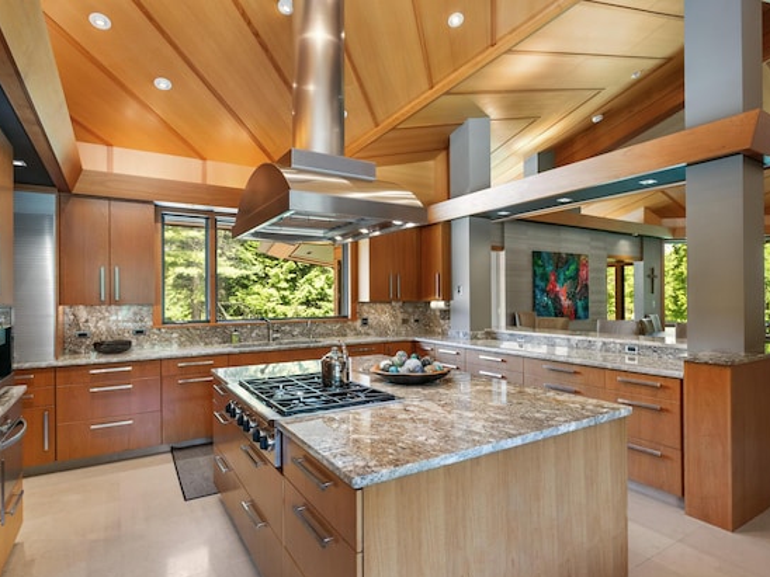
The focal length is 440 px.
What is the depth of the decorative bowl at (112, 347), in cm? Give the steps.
Edges: (93, 347), (132, 345)
True size ≈ 35.0 cm
Size in the image = √((132 - 93)² + (347 - 345)²) = 39 px
Depth = focal length × true size / size in the image = 440 × 35.0 / 39 = 394.9 cm
